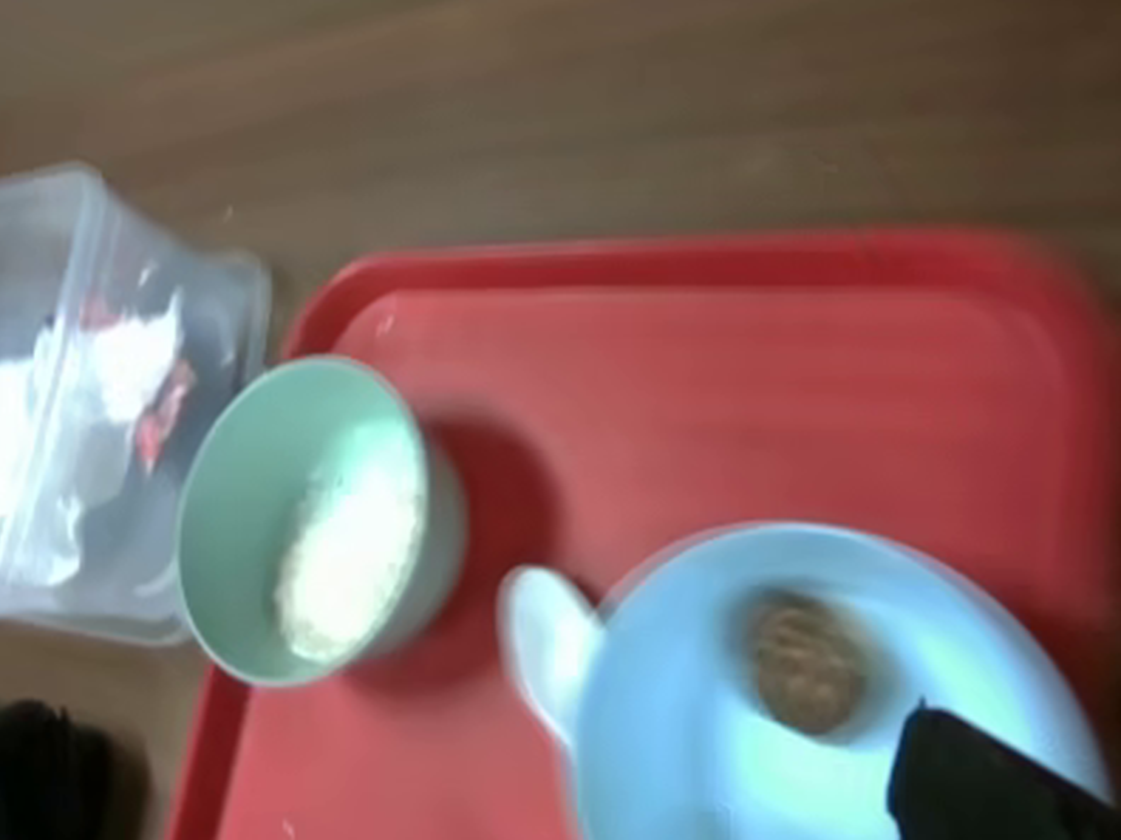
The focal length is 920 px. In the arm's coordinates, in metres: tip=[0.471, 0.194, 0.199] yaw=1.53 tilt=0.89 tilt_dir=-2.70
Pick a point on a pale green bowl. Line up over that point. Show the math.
Pale green bowl: at (321, 400)
Spot straight below the gripper: (819, 738)
Error right in the image ≈ -0.173 m
Error up in the image ≈ 0.123 m
Image right, in the arm's axes = (cos(yaw), sin(yaw)) = (cos(1.53), sin(1.53)) = (0.041, 0.999)
Image up, in the arm's axes = (-sin(yaw), cos(yaw)) = (-0.999, 0.041)
Move = error right * image right + error up * image up = -0.173 * (0.041, 0.999) + 0.123 * (-0.999, 0.041) = (-0.130, -0.168) m
Goal = tip + move = (0.471, 0.194) + (-0.130, -0.168) = (0.341, 0.026) m
Distance to move = sqrt((-0.130)^2 + (-0.168)^2) = 0.212 m
Lined up before moving (within 0.02 m)? 0.212 >= 0.02, so no
